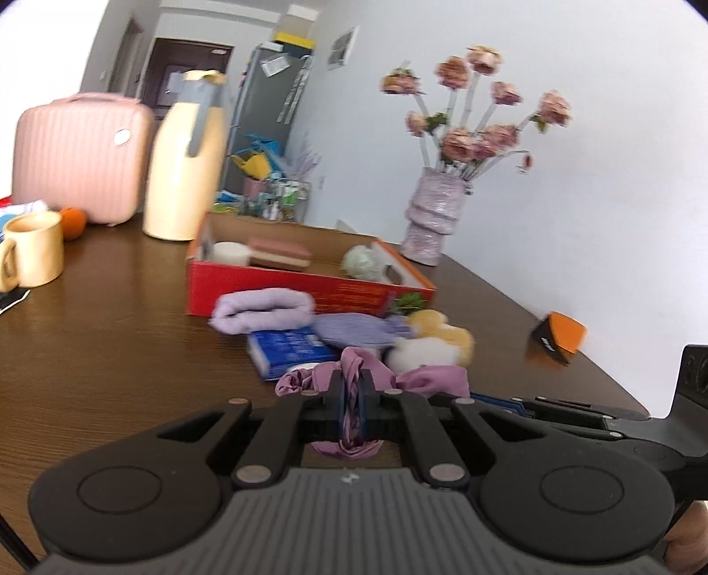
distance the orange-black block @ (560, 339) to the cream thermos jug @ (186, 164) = 79.0 centimetres
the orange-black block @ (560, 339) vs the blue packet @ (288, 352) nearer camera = the blue packet
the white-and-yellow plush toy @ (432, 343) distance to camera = 36.4 centimetres
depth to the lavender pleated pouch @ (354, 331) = 35.8 centimetres
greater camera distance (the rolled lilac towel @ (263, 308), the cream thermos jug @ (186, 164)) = the cream thermos jug
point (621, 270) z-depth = 54.5 centimetres
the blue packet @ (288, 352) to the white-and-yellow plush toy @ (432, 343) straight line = 16.0 centimetres
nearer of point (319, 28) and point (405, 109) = point (405, 109)
